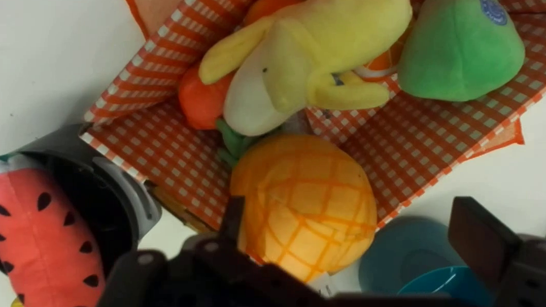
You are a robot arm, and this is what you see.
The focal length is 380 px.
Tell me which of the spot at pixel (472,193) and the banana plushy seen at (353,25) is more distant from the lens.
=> The spot at pixel (472,193).
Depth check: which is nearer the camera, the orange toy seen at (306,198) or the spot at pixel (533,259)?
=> The spot at pixel (533,259).
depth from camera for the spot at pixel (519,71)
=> Roughly 235 millimeters.
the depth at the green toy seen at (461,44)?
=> Roughly 209 millimeters.
